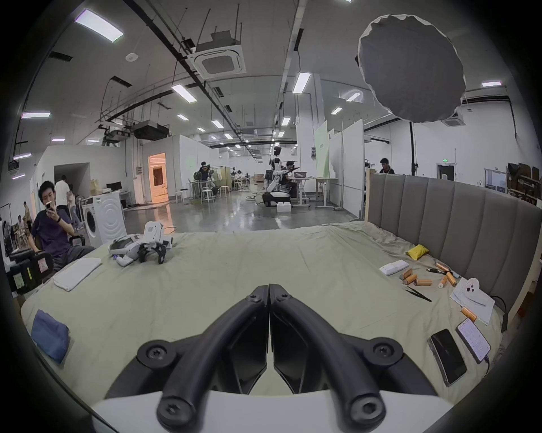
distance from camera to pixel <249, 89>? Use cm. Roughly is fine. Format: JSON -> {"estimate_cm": 493}
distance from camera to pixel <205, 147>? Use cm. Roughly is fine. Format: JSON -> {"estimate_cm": 642}
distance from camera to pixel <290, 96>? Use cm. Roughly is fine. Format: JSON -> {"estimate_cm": 515}
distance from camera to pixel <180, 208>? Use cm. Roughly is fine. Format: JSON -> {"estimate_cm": 446}
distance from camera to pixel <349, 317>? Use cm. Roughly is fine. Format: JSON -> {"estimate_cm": 33}
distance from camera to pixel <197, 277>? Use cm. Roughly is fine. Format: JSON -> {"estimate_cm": 53}
